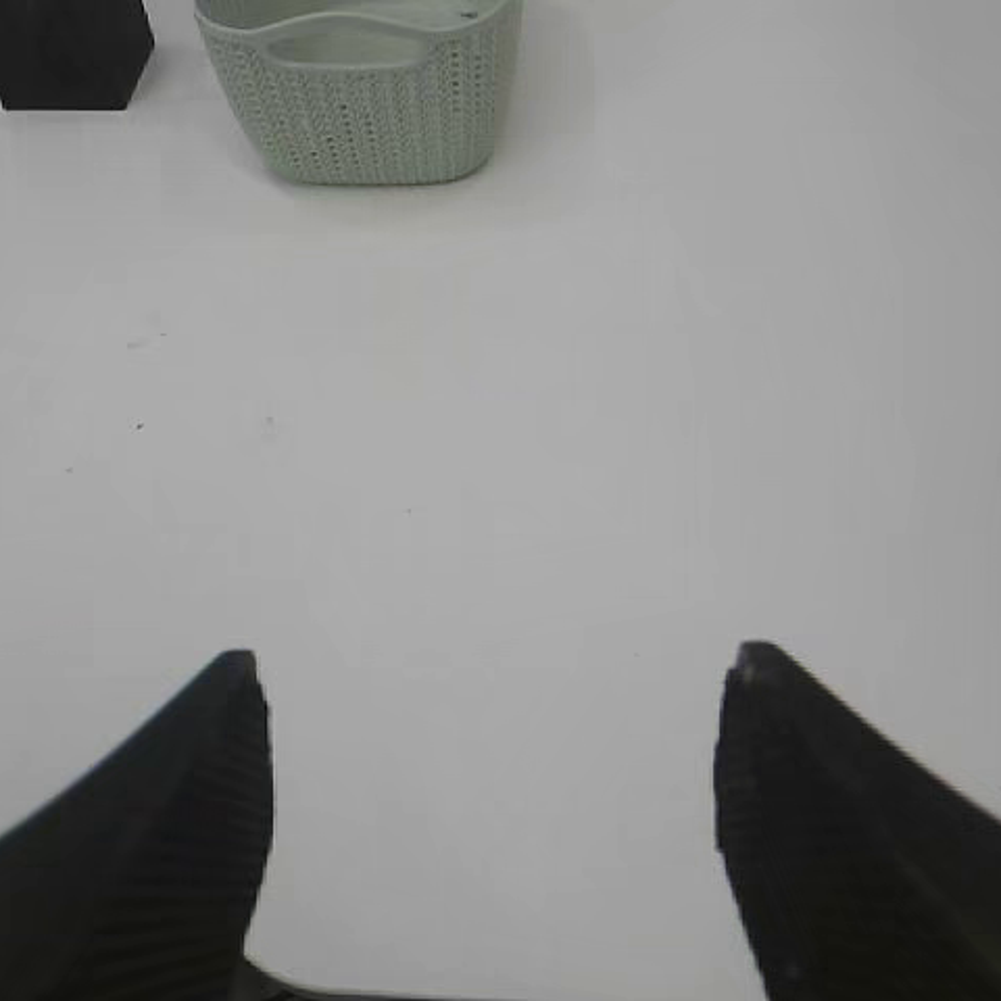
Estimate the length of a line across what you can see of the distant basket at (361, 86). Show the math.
Real size ≈ 13.5 cm
Edges: (224, 93), (505, 93)
Apparent size = 505 - 224 = 281 px
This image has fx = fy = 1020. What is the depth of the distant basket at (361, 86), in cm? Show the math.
Depth = focal length · real size / apparent size = 1020 · 13.5 / 281 = 49.0 cm
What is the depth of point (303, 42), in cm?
46.3
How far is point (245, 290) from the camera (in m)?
0.488
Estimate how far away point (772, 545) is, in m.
0.389
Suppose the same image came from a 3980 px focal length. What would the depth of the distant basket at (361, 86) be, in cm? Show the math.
Depth = focal length · real size / apparent size = 3980 · 13.5 / 281 = 191.2 cm
